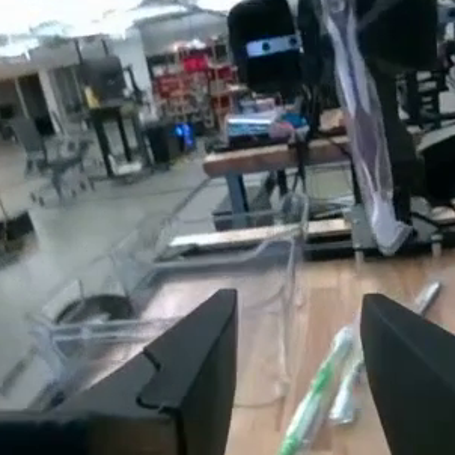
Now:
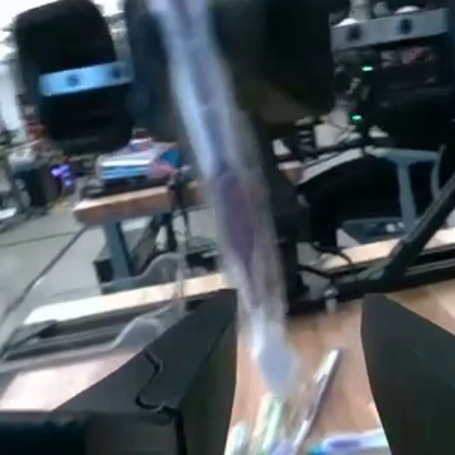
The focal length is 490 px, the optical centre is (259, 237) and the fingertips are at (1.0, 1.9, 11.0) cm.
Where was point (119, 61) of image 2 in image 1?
[296, 32]
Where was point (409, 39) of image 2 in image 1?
out of view
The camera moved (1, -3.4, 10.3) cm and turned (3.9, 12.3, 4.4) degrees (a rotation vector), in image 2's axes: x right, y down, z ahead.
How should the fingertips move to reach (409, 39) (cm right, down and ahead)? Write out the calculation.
In image 1: out of view, so can't triangulate
Depth ≈ 20.1 cm
Right of the camera = (x - centre x) · depth / focal length = (409 - 259) · 20.1 / 490 = 6.2 cm
Down from the camera = (y - centre y) · depth / focal length = (39 - 237) · 20.1 / 490 = -8.1 cm
From the fingertips = (right, down, depth) - fingertips = (6.2, -8.1, 20.1) - (1.0, 1.9, 11.0) = (5.2, -10.0, 9.1) cm
If I closed now, would that point be between the fingertips? no
